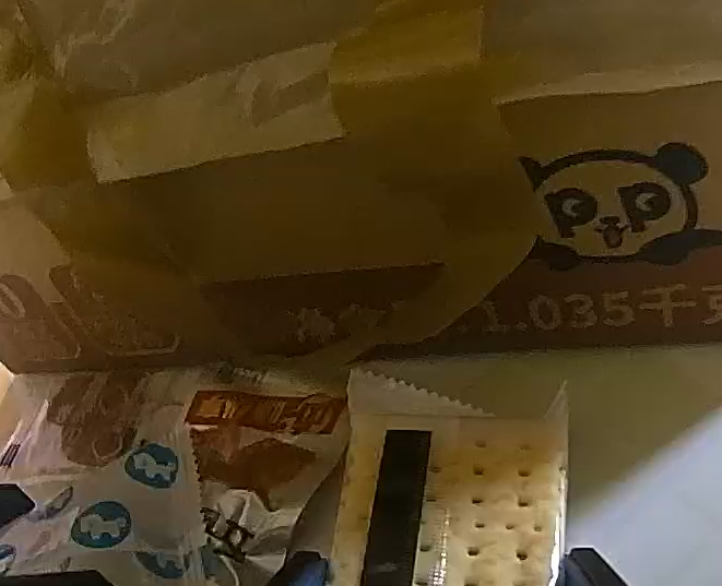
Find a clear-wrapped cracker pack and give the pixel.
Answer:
(476, 550)

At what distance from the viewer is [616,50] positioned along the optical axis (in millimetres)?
147

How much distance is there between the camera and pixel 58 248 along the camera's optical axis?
0.240m

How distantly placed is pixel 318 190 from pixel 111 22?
0.207ft

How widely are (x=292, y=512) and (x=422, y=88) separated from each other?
118 millimetres

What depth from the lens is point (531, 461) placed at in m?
0.144

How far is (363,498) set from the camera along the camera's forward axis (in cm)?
14.4

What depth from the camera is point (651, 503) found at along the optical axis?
17.7cm

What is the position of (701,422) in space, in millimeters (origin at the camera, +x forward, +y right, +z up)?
(186, 83, -31)

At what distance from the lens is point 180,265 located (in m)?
0.228

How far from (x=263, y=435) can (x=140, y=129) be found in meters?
0.095

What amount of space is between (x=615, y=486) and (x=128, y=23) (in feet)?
0.511

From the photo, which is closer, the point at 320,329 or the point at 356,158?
the point at 356,158

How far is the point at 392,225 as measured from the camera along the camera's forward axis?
7.70 inches

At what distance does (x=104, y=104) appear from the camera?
187mm

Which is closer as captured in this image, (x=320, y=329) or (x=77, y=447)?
(x=320, y=329)

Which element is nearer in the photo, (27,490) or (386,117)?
(386,117)

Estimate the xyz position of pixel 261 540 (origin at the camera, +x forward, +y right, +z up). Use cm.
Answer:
(20.3, -2.6, -6.3)
